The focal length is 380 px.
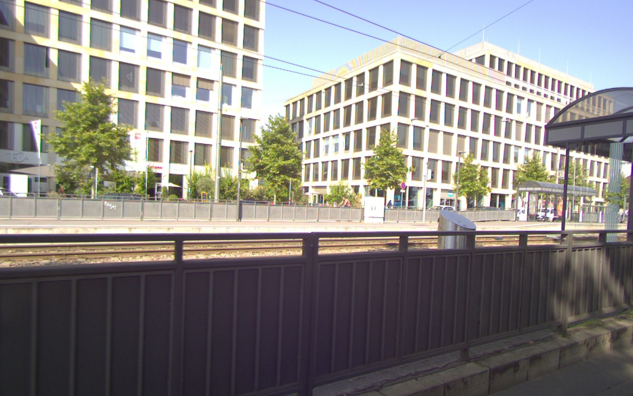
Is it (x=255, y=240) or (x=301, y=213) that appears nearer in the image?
(x=255, y=240)

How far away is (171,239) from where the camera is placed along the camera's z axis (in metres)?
11.1

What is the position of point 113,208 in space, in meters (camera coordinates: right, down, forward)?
(-8.10, 0.40, 14.82)

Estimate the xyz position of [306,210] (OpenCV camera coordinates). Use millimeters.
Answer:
(-546, 617, 19531)

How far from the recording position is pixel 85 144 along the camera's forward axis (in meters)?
23.1

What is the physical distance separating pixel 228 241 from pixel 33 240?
5207 mm

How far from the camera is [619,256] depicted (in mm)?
4335

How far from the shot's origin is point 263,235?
44.4 ft

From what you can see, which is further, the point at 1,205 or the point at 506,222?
the point at 506,222

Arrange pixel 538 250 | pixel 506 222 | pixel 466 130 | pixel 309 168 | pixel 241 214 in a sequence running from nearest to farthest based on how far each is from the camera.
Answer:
pixel 538 250 < pixel 241 214 < pixel 506 222 < pixel 466 130 < pixel 309 168

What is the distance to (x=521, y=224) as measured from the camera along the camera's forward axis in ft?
73.3

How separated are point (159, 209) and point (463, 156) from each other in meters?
37.5

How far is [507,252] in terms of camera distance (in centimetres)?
817

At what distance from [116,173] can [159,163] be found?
1191 cm

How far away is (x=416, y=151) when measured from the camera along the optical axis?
160 feet

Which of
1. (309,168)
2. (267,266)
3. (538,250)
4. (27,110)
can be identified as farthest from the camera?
(309,168)

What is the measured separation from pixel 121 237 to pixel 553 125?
36.6 feet

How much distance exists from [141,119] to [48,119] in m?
8.51

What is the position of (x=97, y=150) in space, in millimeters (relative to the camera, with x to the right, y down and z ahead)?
(-13618, -2855, 23150)

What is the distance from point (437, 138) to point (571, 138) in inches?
1832

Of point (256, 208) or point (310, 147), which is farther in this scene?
point (310, 147)

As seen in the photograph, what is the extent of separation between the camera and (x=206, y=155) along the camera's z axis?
149 ft

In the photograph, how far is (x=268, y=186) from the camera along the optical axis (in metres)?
38.7
